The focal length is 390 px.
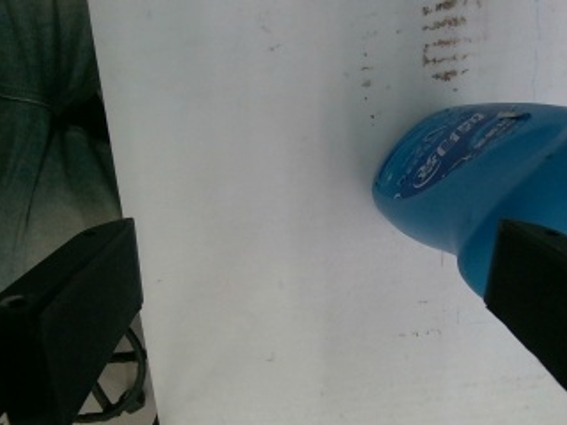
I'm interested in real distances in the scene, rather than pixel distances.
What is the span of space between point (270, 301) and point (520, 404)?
0.751ft

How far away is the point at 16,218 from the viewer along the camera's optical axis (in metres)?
0.395

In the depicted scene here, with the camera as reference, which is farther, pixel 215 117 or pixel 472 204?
pixel 215 117

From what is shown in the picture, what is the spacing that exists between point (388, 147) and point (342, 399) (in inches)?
8.21

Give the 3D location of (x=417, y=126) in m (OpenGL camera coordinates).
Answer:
(0.092, 0.059, -0.265)

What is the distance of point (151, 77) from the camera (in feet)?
0.865

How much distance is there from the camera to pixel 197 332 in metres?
0.306

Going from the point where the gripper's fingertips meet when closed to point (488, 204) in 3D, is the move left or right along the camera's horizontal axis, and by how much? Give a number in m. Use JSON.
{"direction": "right", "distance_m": 0.070}

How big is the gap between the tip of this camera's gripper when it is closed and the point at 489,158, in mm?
97

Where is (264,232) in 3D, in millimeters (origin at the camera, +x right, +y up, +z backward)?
(-14, -15, -289)

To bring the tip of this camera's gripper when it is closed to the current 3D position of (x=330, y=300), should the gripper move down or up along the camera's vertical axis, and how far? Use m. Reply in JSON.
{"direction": "down", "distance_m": 0.062}

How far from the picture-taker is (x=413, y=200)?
209 millimetres

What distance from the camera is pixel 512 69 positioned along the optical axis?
26.5 centimetres

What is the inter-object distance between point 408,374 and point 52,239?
383mm

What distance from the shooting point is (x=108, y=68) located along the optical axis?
26.2 centimetres

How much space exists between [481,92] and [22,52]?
439 mm

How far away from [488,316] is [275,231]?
18.2cm

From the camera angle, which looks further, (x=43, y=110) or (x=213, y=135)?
(x=43, y=110)

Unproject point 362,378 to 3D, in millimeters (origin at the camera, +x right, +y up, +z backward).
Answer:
(65, -136, -316)

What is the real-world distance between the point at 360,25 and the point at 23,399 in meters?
0.268

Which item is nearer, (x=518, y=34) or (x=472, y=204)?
(x=472, y=204)

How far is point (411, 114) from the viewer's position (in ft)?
0.889

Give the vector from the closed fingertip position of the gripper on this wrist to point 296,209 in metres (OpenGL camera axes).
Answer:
(0.003, 0.008, -0.173)

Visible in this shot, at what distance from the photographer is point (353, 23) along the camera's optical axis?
10.14 inches

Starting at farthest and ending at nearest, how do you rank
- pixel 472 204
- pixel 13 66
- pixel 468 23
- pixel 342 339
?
pixel 13 66 > pixel 342 339 > pixel 468 23 > pixel 472 204

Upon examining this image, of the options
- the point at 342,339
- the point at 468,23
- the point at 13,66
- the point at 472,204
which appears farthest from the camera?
the point at 13,66

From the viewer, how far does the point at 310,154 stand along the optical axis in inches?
10.88
